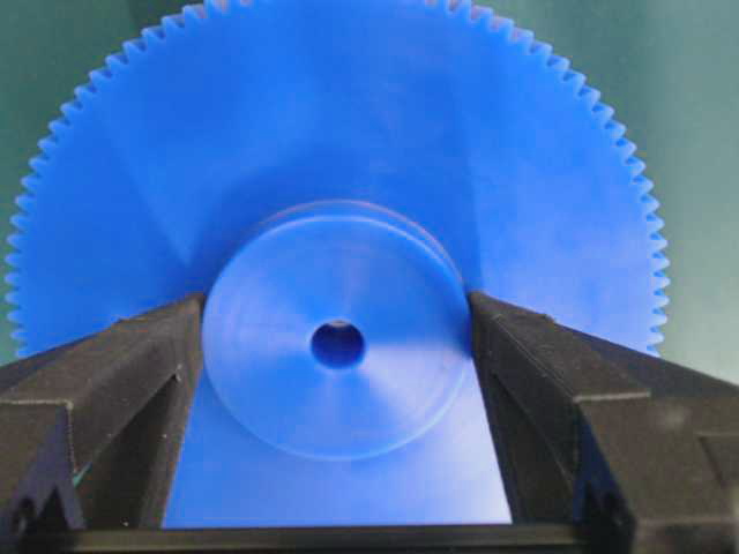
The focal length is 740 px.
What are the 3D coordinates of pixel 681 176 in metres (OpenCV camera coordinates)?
(0.114, -0.034, 0.257)

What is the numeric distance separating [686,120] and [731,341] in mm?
87

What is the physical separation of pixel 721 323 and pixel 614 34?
0.377 ft

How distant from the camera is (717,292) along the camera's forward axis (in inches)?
10.63

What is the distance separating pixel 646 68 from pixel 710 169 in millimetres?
43

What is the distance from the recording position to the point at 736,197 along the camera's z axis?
25.8cm

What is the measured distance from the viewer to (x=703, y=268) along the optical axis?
0.877 ft

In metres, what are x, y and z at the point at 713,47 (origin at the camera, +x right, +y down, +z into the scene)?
(0.118, -0.074, 0.242)

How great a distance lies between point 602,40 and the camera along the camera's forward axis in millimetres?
244

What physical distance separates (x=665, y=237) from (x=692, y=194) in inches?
0.69

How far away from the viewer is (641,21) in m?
0.24

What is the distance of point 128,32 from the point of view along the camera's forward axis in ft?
0.83

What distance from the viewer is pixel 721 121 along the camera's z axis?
250 mm

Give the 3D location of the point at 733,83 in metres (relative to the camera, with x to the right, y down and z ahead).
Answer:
(0.127, -0.063, 0.245)

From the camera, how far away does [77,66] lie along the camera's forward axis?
0.26 metres

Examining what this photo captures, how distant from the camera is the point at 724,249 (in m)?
0.26
